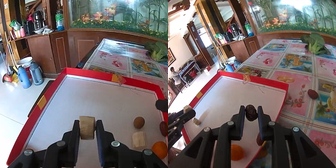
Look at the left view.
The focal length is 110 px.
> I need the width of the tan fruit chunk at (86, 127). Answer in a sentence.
I'd say 1.6 cm.
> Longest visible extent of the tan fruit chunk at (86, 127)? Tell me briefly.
Around 2.5 cm long.
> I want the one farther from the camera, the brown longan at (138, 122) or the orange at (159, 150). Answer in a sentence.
The brown longan lies farther out.
